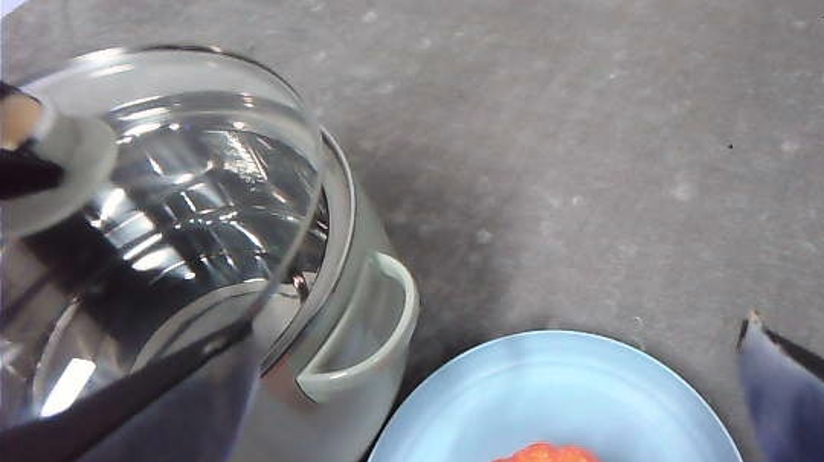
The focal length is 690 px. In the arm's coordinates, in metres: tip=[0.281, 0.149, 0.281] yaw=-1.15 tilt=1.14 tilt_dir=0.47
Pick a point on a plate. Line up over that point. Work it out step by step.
Plate: at (443, 452)
Spot straight below the gripper: below the picture
Offset right in the picture ~ -0.054 m
Offset up in the picture ~ 0.094 m
Picture right, in the arm's axes = (cos(yaw), sin(yaw)) = (cos(-1.15), sin(-1.15)) = (0.408, -0.913)
Picture up, in the arm's axes = (-sin(yaw), cos(yaw)) = (0.913, 0.408)
Move = offset right * picture right + offset up * picture up = -0.054 * (0.408, -0.913) + 0.094 * (0.913, 0.408) = (0.064, 0.088) m
New position = tip + move = (0.281, 0.149) + (0.064, 0.088) = (0.345, 0.237) m
Length of the move = sqrt(0.064**2 + 0.088**2) = 0.109 m
Lined up before moving (within 0.02 m)? 0.109 >= 0.02, so no
